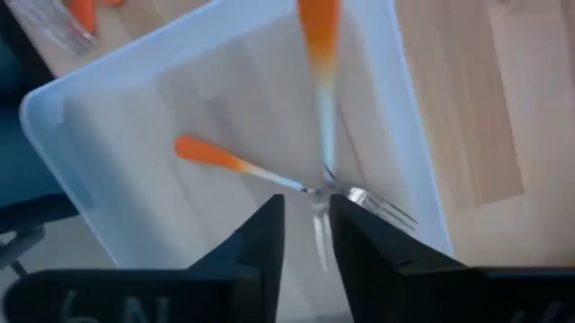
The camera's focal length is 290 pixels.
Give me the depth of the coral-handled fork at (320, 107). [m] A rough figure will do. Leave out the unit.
0.19
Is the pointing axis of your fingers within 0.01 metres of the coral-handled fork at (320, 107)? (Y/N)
N
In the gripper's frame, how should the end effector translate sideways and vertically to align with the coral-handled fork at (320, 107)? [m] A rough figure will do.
0.01 right and 0.02 up
